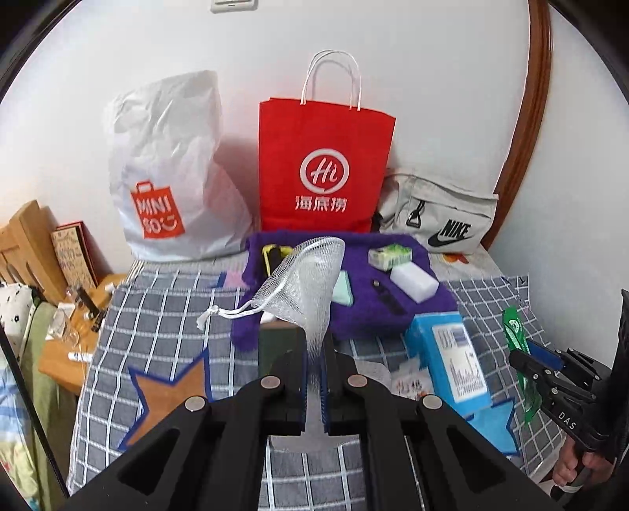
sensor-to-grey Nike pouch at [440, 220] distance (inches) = 18.0
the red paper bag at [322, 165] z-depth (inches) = 14.9
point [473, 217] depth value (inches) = 18.5
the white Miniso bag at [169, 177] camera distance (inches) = 10.6
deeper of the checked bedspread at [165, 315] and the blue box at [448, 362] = checked bedspread
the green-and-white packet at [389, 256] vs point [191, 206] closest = point [191, 206]
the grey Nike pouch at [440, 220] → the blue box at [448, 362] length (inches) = 12.5
